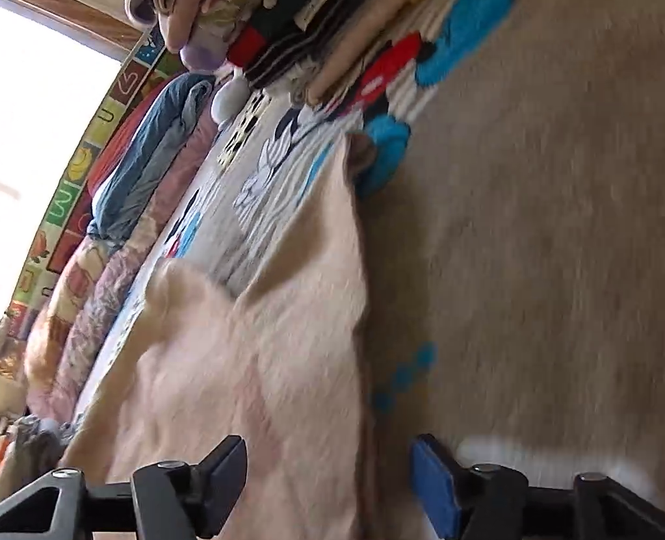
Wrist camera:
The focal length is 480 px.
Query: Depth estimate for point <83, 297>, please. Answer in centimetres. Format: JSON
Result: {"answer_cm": 139}
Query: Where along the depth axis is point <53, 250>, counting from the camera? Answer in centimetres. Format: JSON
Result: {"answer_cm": 165}
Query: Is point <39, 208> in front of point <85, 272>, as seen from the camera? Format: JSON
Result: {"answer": false}
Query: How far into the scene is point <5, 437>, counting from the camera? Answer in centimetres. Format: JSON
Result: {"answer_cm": 159}
